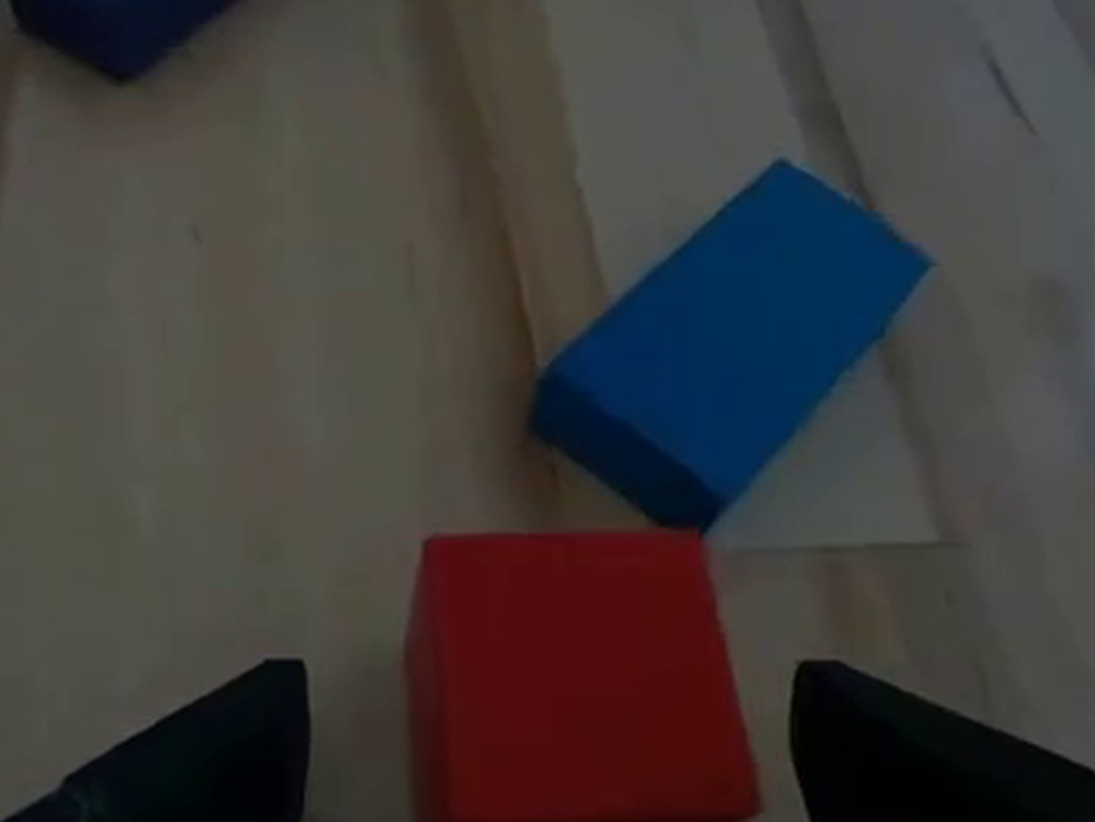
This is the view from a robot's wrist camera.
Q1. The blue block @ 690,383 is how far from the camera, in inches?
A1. 5.3in

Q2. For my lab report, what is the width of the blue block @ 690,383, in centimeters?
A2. 3.0cm

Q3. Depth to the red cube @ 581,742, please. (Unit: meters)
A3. 0.093m

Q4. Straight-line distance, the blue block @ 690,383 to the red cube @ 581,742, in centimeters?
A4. 6.1cm

